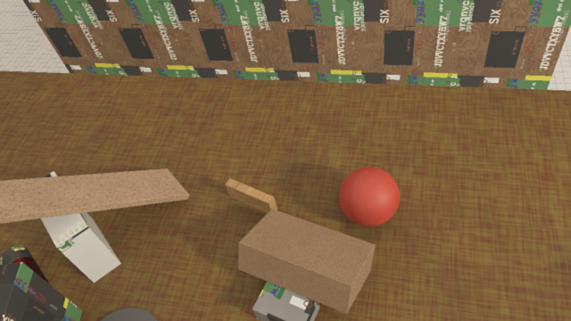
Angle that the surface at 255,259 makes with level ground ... 65°
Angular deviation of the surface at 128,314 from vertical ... 90°
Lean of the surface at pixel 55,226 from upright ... 90°
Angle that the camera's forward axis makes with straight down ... 39°
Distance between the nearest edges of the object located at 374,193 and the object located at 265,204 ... 8 centimeters
